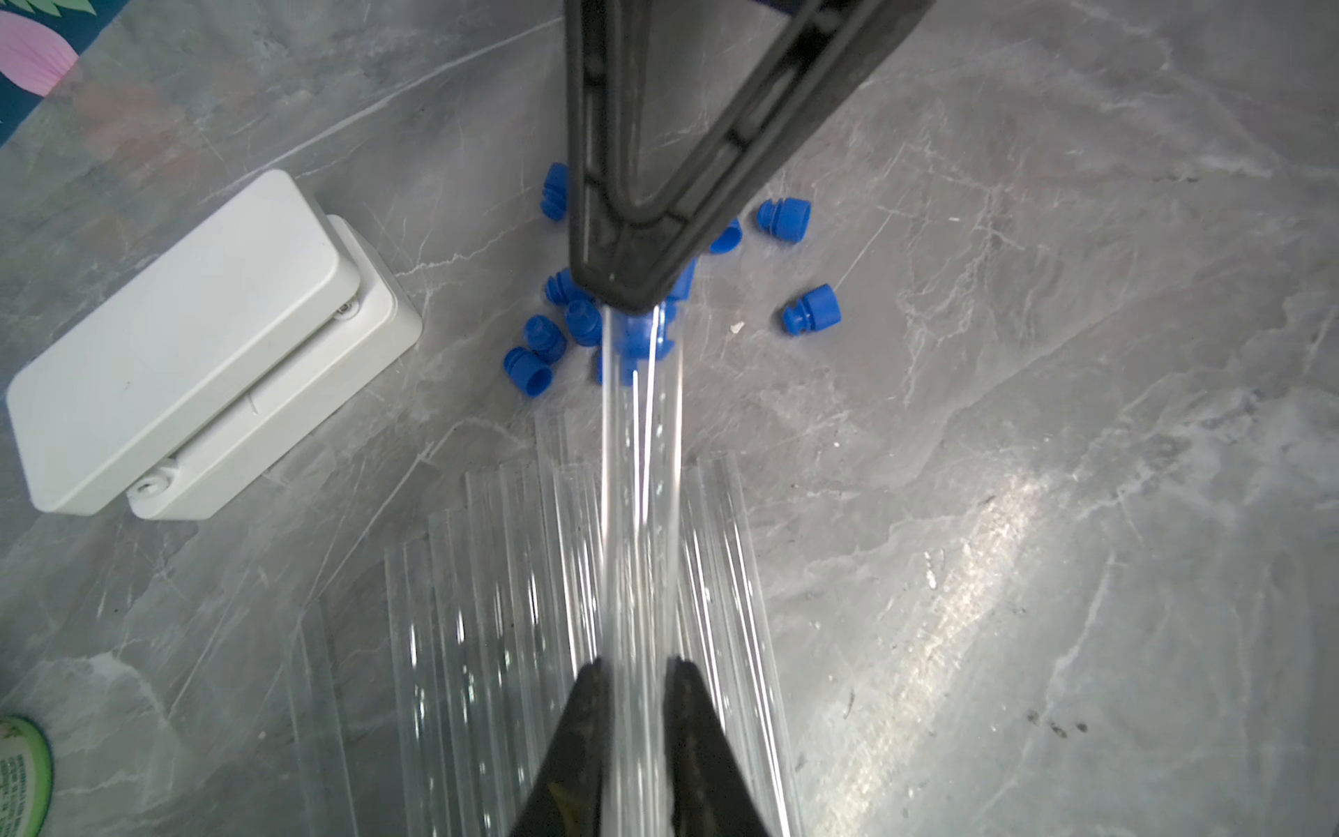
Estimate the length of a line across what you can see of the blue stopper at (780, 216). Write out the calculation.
True size ≈ 2.3 cm
Endpoints: (757, 211), (807, 223)
Size in the image = √((807 - 757)² + (223 - 211)²) = 51 px
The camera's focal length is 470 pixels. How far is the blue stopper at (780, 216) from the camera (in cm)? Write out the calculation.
Depth = focal length · true size / size in the image = 470 · 2.3 / 51 = 21.2 cm
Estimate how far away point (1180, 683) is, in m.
0.152
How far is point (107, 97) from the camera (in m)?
0.307
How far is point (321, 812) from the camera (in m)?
0.184
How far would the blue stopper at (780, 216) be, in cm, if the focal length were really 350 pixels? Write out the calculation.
Depth = focal length · true size / size in the image = 350 · 2.3 / 51 = 15.8 cm
